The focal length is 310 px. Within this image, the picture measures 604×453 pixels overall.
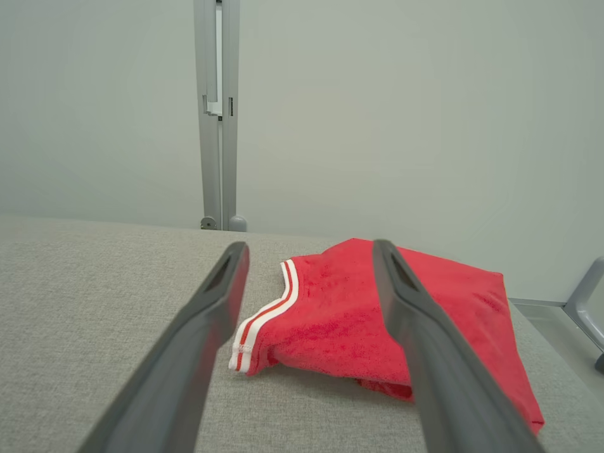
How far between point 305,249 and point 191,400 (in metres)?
0.35

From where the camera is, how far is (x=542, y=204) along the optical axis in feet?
2.38

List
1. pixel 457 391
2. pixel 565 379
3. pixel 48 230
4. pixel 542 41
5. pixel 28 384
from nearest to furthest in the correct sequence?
pixel 457 391 → pixel 28 384 → pixel 565 379 → pixel 48 230 → pixel 542 41

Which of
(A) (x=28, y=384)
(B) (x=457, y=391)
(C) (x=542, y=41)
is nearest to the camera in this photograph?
(B) (x=457, y=391)

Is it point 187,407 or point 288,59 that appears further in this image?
point 288,59

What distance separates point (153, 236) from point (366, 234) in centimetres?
50.0

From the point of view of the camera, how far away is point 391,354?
0.712ft

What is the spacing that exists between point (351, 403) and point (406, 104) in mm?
567

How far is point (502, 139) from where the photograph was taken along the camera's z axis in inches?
25.75

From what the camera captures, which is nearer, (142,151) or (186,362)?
(186,362)

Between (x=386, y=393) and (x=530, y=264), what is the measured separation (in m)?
0.78

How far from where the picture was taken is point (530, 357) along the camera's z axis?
30.7 cm

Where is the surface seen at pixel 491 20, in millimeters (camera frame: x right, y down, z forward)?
(343, -374, 554)

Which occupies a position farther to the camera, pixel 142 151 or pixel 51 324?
pixel 142 151

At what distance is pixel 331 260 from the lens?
0.31 metres

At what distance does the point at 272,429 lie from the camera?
0.21 meters

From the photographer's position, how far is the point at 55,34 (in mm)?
542

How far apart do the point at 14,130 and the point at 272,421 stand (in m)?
0.78

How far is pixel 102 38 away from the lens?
55.1cm

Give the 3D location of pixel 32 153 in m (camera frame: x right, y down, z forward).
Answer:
(-0.578, -0.158, 0.644)

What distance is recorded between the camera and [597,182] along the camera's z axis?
695mm

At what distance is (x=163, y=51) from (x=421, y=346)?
0.67 m

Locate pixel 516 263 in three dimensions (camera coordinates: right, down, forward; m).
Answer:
(0.555, 0.097, 0.809)
